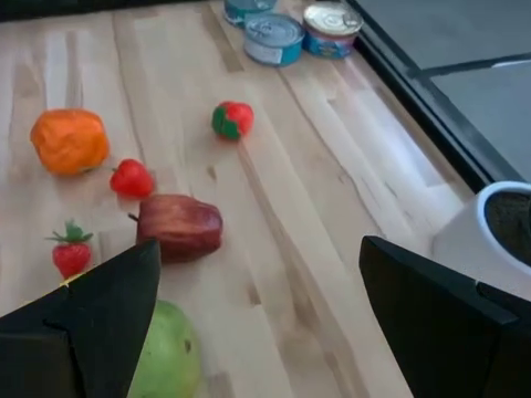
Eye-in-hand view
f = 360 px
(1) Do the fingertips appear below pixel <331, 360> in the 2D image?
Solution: no
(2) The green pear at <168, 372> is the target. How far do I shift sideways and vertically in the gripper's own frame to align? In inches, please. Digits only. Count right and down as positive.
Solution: (-2.1, 5.0)
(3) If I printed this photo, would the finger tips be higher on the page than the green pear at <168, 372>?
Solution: yes
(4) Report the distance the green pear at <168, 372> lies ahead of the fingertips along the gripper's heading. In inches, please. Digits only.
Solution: 3.1
